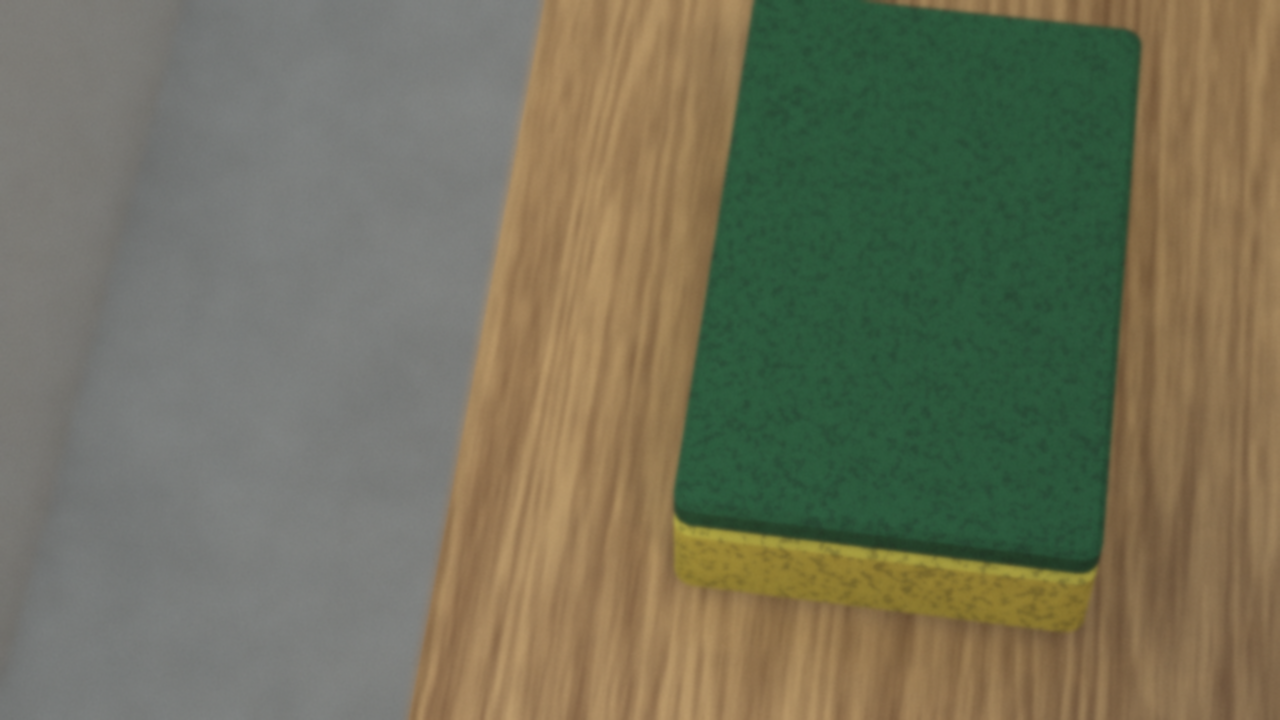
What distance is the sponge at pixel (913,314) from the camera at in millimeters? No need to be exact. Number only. 402
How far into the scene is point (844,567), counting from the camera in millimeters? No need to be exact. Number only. 395
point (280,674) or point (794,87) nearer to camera point (794,87)
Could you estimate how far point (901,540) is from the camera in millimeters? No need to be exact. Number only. 386
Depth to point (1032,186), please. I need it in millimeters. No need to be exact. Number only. 413
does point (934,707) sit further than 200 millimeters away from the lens yes
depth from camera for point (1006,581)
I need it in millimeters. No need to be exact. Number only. 392
